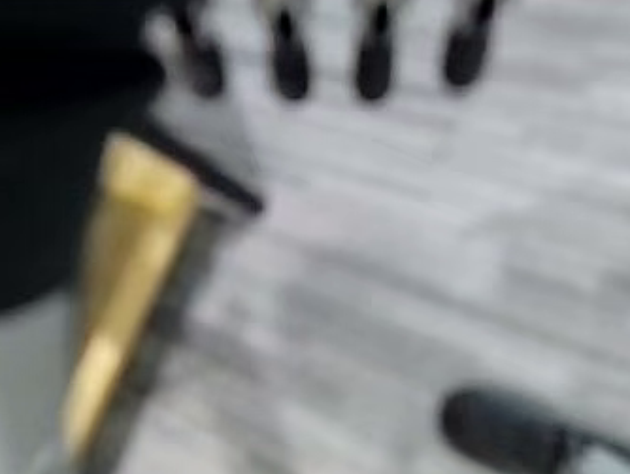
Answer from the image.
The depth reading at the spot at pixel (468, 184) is 67 centimetres.
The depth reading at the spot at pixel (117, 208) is 69 centimetres.
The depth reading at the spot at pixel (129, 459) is 74 centimetres.
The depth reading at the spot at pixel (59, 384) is 15 centimetres.
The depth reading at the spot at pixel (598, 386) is 56 centimetres.
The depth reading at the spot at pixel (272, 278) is 74 centimetres.
